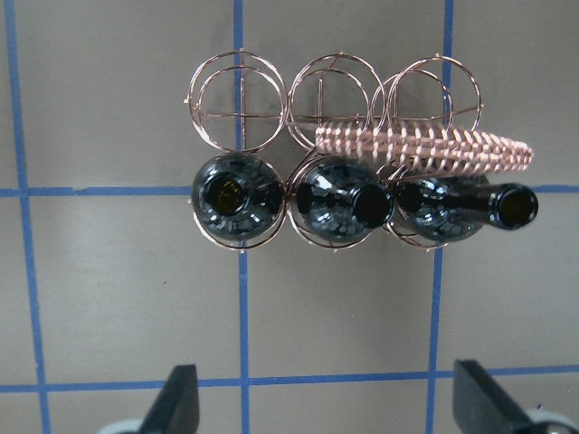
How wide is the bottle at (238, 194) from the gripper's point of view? 72 millimetres.
